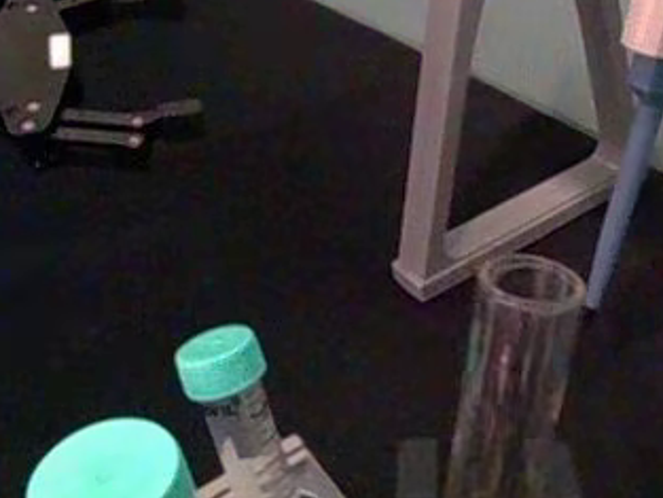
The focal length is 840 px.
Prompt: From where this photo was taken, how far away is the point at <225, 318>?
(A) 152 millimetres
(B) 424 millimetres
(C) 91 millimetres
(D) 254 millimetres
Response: B

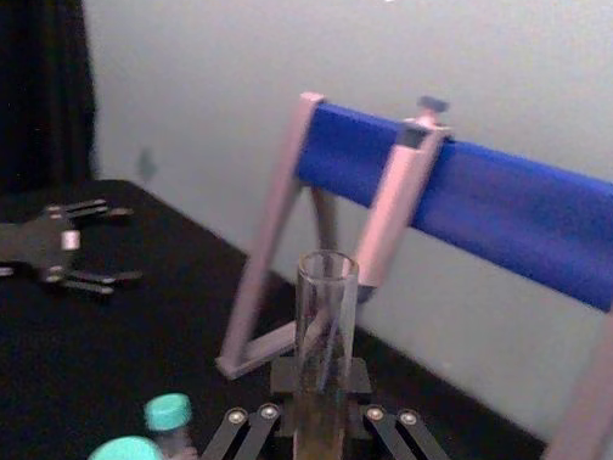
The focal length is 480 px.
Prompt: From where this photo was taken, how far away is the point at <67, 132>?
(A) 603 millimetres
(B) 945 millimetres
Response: B

